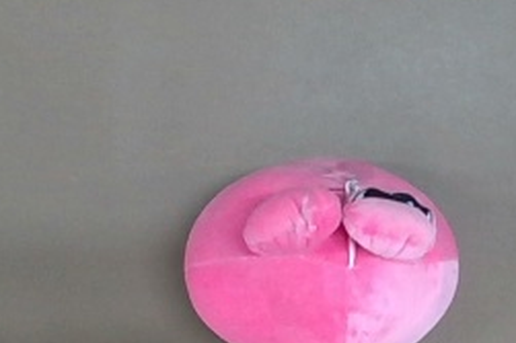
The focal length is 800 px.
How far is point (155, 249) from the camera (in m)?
0.623
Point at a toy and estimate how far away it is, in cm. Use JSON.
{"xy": [321, 268], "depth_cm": 48.1}
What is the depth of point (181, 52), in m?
0.610
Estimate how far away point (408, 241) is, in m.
0.462
